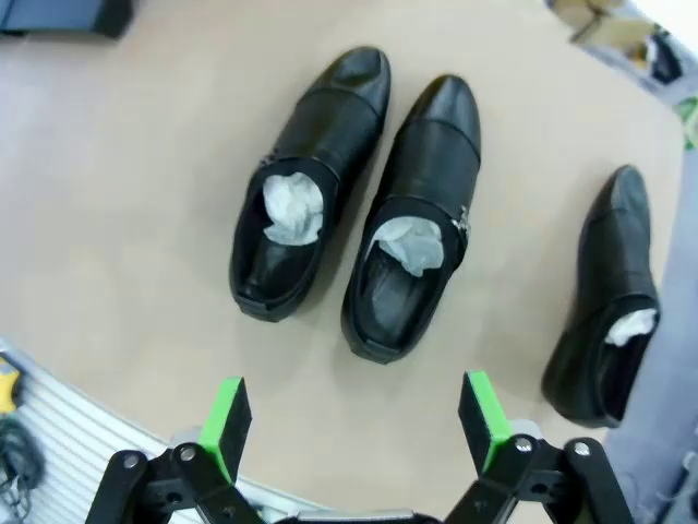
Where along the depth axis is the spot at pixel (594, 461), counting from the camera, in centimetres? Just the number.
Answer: 8.8
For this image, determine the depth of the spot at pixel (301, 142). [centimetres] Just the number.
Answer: 30.1
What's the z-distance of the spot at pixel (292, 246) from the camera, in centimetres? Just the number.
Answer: 30.8
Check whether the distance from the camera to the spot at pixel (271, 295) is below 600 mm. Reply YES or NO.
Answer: YES.
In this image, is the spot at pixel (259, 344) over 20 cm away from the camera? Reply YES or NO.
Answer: YES.
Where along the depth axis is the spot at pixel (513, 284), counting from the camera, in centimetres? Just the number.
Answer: 37.2
